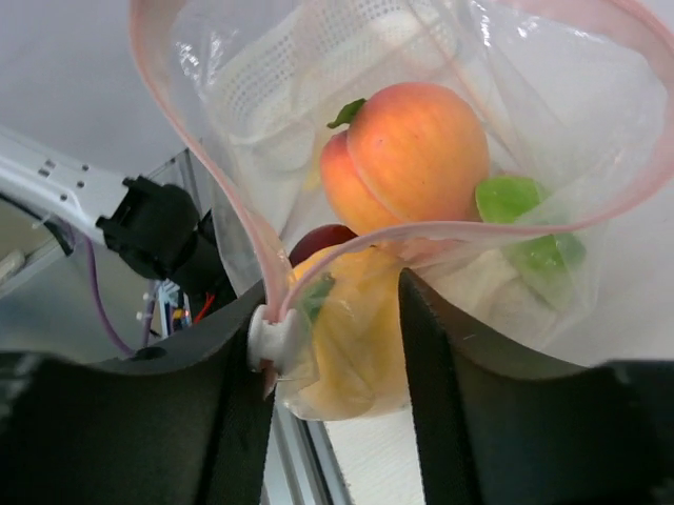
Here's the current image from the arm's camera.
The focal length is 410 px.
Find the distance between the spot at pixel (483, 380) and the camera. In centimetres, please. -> 6.5
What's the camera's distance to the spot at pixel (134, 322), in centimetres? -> 53.3
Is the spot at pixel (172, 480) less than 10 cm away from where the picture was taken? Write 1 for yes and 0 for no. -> 1
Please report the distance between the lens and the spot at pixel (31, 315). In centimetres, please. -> 64.6
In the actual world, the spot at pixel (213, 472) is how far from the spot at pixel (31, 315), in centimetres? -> 73.5
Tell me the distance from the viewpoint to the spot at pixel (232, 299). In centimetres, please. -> 47.9
